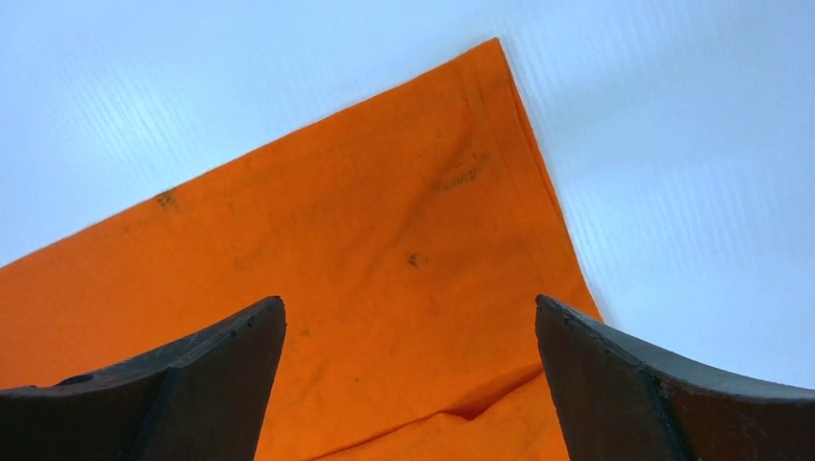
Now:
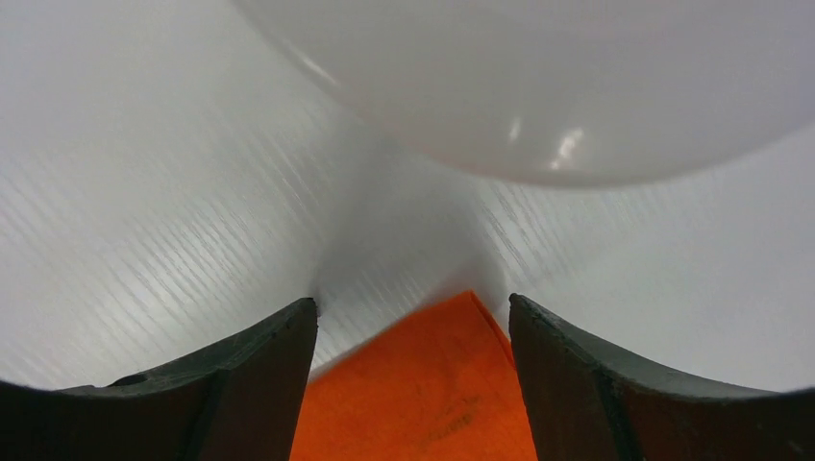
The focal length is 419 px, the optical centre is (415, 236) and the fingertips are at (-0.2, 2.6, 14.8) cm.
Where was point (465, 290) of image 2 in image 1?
[486, 41]
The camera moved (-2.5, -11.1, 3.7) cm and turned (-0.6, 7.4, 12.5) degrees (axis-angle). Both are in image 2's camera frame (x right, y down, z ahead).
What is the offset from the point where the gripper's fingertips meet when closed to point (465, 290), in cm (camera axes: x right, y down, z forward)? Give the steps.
Same point in image 1: (486, 41)
Lens distortion: small
With the camera's turn undone = (486, 41) rotated by (0.6, -7.4, -12.5) degrees = (388, 32)
Shift in y = 32 - 290 = -258 px
Pixels from centre = 32 - 236 = -204 px
Depth = (focal length * move down - pixels from centre * move ahead) / shift = (419 * (-11.1) - (-204) * 3.7) / (-258) = (-4650.9 - (-754.8)) / (-258) = -3896.1 / (-258) = 15.1 cm
Right of the camera = (x - centre x) * depth / focal length = (465 - 415) * 15.1 / 419 = 1.8 cm
Down from the camera = (y - centre y) * depth / focal length = (290 - 236) * 15.1 / 419 = 1.9 cm
From the fingertips = (right, down, depth) - fingertips = (1.8, 1.9, 15.1) - (-0.2, 2.6, 14.8) = (2.0, -0.7, 0.3) cm
If I closed now, would that point be between the fingertips? maybe
